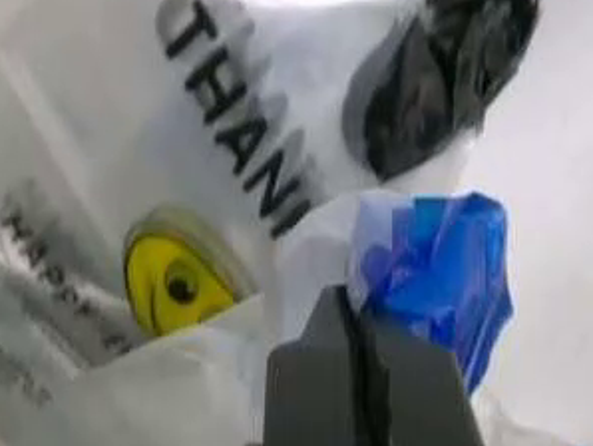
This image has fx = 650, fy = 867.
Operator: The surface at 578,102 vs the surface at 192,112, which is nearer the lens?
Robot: Should be the surface at 192,112.
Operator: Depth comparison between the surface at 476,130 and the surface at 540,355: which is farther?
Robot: My answer is the surface at 540,355.
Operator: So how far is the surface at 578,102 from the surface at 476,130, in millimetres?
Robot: Best guess: 92mm.
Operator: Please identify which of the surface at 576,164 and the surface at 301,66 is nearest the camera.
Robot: That's the surface at 301,66.
